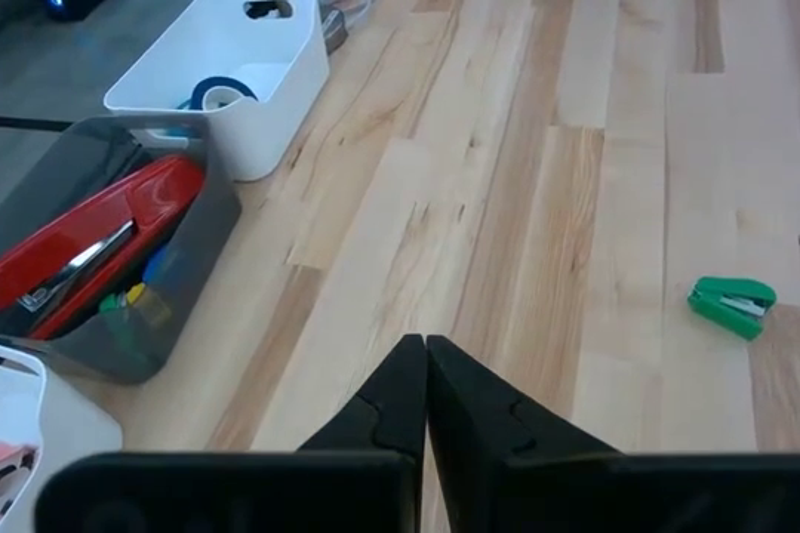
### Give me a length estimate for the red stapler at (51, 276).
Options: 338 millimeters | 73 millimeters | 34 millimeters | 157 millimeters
157 millimeters

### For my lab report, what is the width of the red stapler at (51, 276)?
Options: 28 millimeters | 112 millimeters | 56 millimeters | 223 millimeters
56 millimeters

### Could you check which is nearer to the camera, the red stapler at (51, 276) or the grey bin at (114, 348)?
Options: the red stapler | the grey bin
the grey bin

